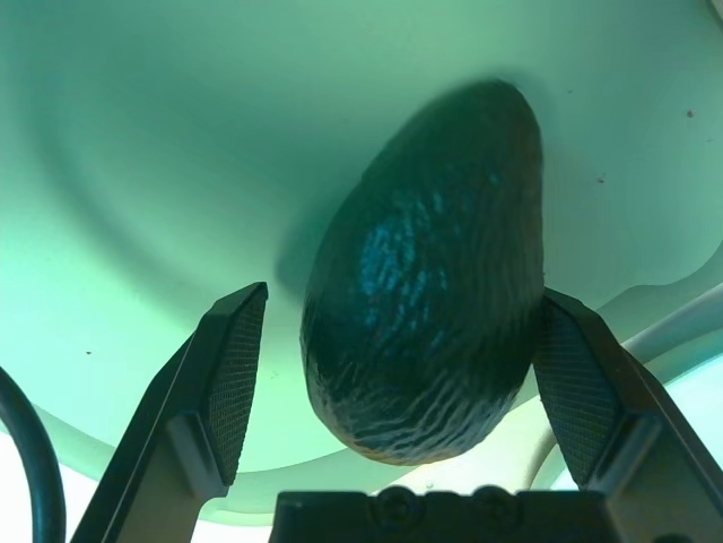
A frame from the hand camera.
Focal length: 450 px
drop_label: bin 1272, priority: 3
Using depth, how far is the avocado seen at column 425, row 278 from the spot at column 241, row 335 (cm)?
distance from the avocado seen at column 425, row 278 to the spot at column 241, row 335 is roughly 4.5 cm
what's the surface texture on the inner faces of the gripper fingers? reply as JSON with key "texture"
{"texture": "fine crosshatched grid"}
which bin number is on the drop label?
The drop label says bin 1272.
Would the avocado seen at column 425, row 278 be more than 4 cm from the camera in this shot? (Y/N)
Y
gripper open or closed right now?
Open
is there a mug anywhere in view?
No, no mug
